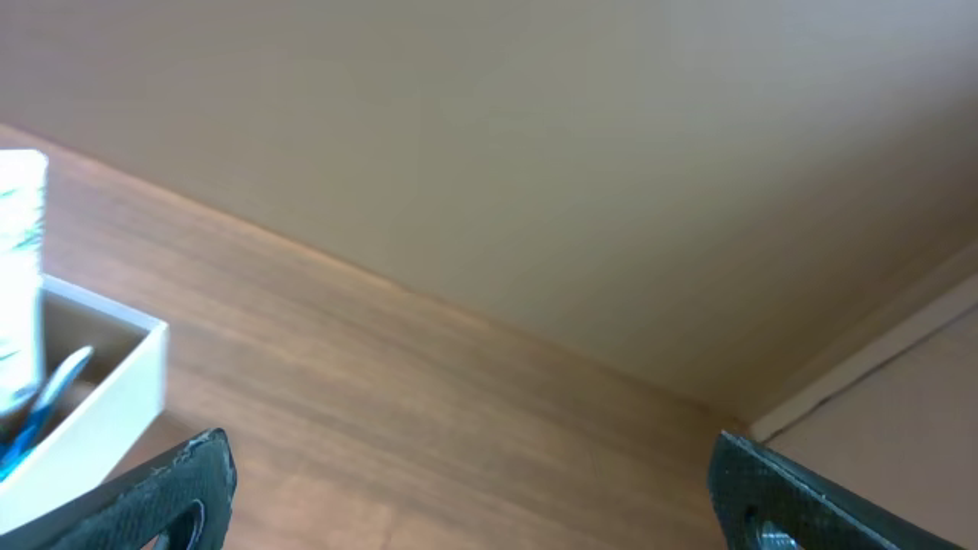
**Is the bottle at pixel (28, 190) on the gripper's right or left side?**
left

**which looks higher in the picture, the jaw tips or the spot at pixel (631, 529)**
the jaw tips

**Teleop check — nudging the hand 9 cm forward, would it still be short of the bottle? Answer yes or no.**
yes

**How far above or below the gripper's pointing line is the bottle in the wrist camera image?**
0.1 cm up

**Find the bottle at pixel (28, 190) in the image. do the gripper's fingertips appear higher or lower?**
lower

